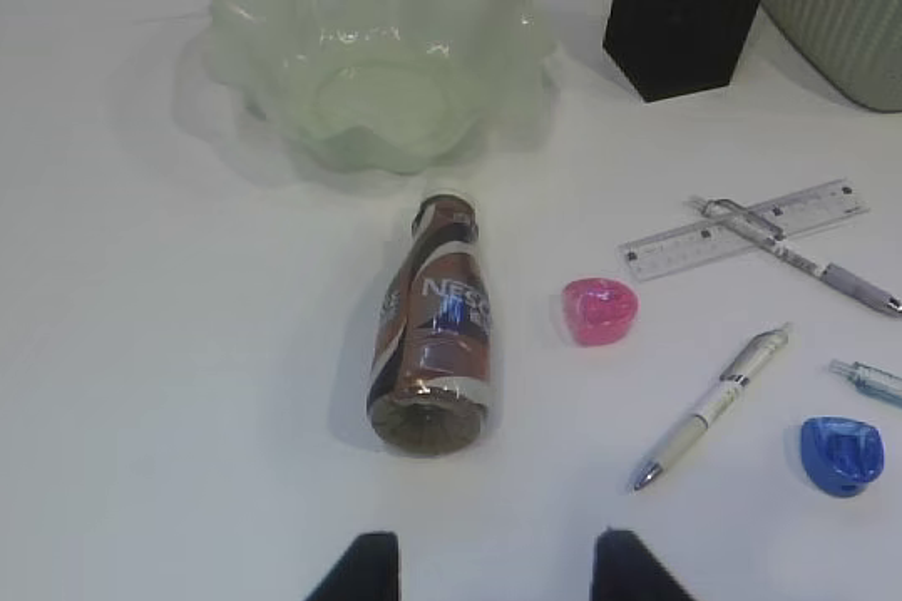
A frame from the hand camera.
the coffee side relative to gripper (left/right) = left
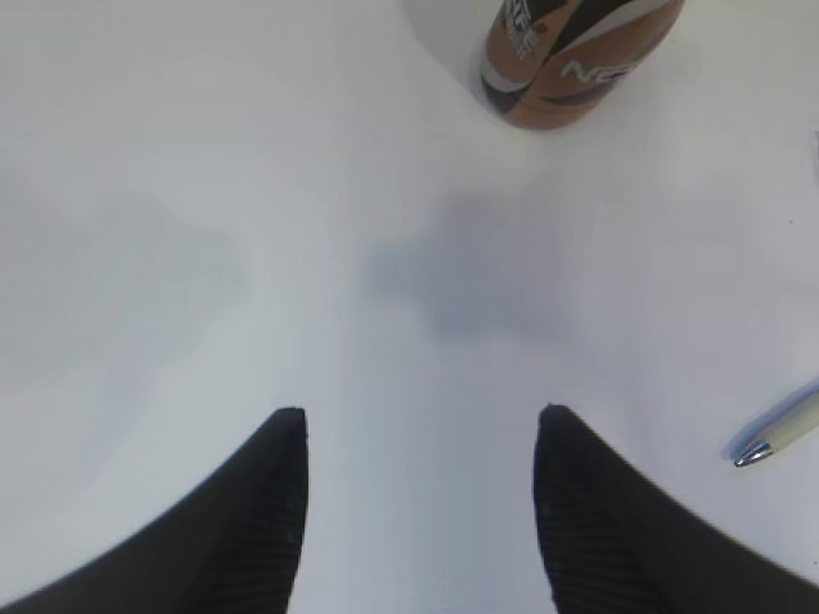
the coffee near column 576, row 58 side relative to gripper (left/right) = right
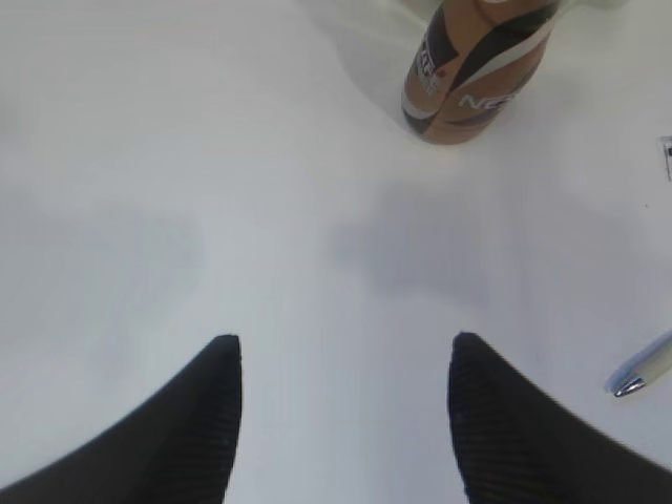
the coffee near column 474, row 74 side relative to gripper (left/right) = right
